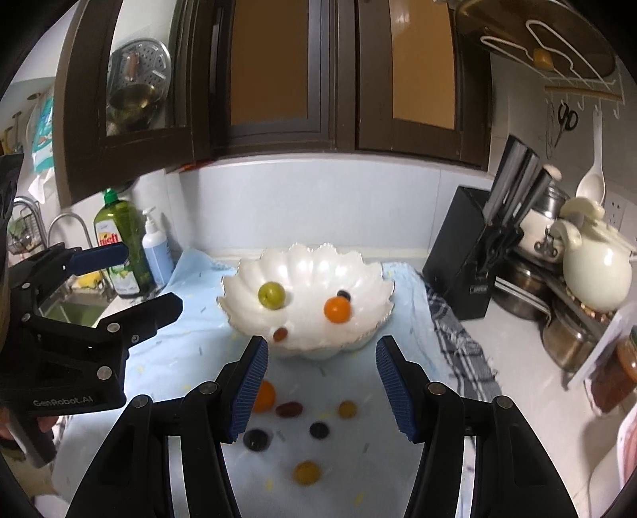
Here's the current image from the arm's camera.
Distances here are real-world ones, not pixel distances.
The distance from point x=401, y=182 to point x=188, y=215 is 46.1 cm.
Looking at point x=412, y=114 and point x=454, y=445, the one further back is point x=412, y=114.
Checking point x=257, y=411 against point x=401, y=182, the one with less depth is point x=257, y=411.
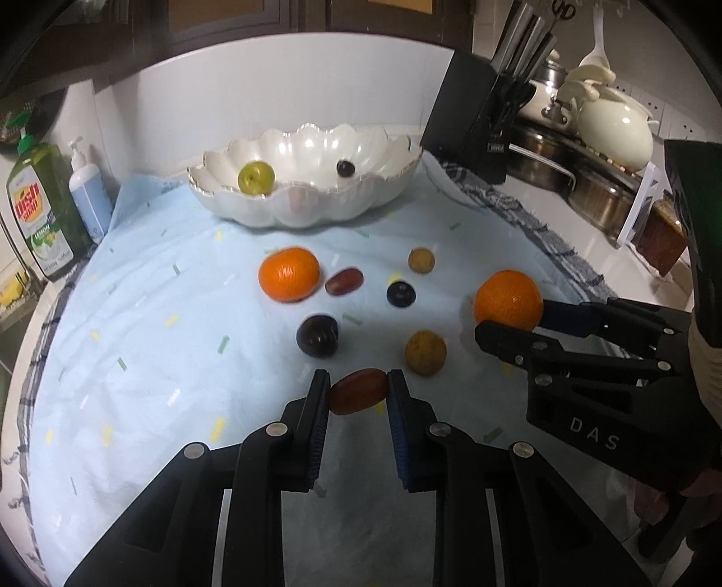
The distance from point x=164, y=230 to point x=376, y=544 is 39.2 cm.
Looking at point x=147, y=416 and point x=312, y=427, the one further back is point x=147, y=416.
Checking point x=213, y=465 against point x=164, y=230, the one with less depth is point x=213, y=465.
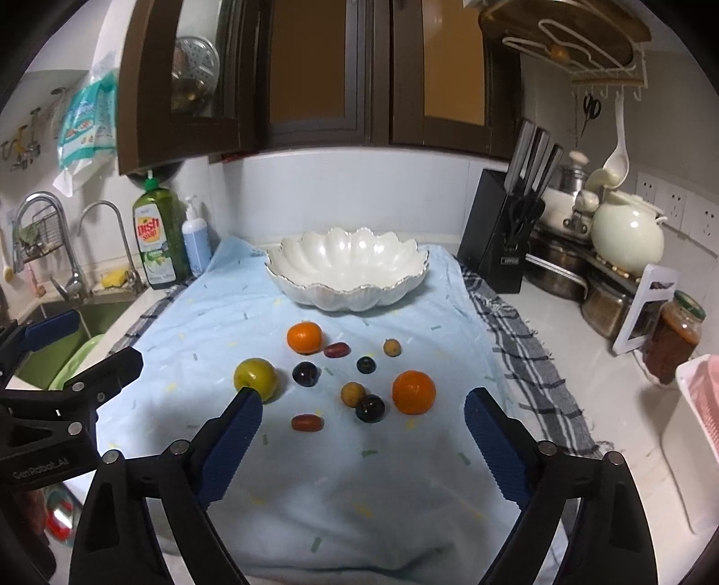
The distance from point x=536, y=106 to point x=568, y=427 is 70.1 cm.
Looking at point x=568, y=427 and point x=487, y=173, the one further back is point x=487, y=173.
Checking point x=304, y=167 against point x=580, y=252, the one with less depth is point x=580, y=252.
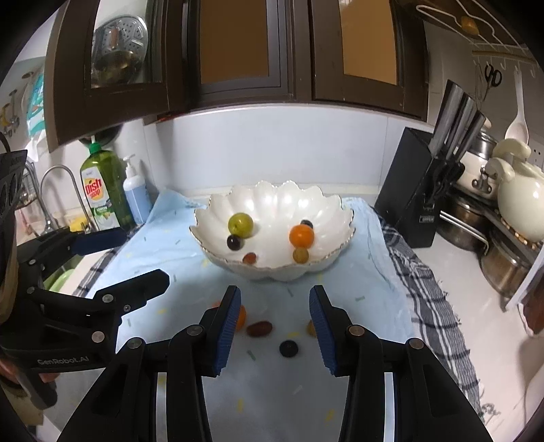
The distance from point x=297, y=71 to point x=196, y=350 is 54.8 cm.
Looking at point x=297, y=71 and point x=196, y=350, the one further back is point x=297, y=71.
Checking point x=307, y=317 against point x=346, y=72, the one with less depth is point x=307, y=317.
